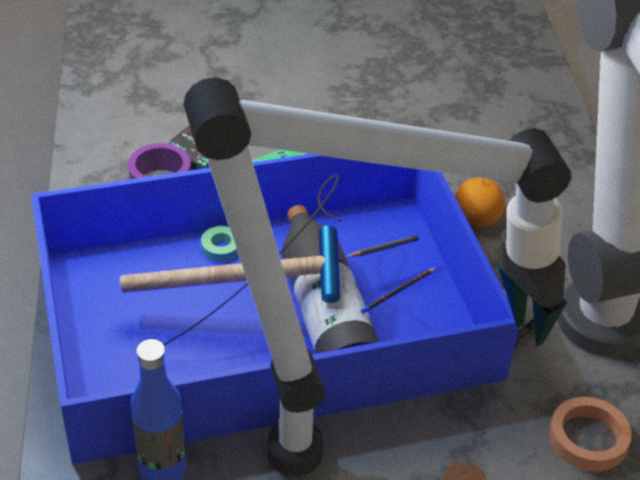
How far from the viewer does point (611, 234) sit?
157.7 centimetres

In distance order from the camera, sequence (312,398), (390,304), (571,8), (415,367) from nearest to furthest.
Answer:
(312,398), (415,367), (390,304), (571,8)

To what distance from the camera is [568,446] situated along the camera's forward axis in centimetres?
152.6

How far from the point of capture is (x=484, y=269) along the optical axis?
5.341ft

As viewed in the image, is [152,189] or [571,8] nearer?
[152,189]

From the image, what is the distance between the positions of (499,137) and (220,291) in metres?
0.598

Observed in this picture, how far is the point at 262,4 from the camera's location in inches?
90.90

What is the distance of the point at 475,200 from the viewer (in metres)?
1.812

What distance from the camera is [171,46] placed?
219.5 centimetres

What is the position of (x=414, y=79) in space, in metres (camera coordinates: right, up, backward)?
(0.172, 0.293, -2.143)

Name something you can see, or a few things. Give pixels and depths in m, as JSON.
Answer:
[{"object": "pencil", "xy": [385, 246], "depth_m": 1.728}]

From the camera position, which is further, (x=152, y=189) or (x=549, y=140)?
(x=152, y=189)

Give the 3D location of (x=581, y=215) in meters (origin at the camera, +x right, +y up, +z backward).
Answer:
(0.420, 0.039, -1.889)

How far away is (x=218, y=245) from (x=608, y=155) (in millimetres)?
610

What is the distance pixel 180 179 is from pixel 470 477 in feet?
2.027

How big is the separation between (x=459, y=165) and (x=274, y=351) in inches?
12.75

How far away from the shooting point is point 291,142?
1.135m

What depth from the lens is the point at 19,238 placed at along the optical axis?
9.505ft
